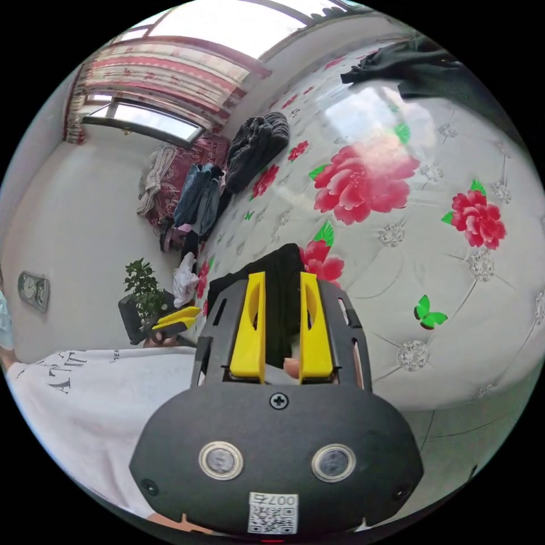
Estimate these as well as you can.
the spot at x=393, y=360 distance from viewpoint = 15.1 centimetres
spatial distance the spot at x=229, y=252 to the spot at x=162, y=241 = 121.5 centimetres
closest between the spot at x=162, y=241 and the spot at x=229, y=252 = the spot at x=229, y=252
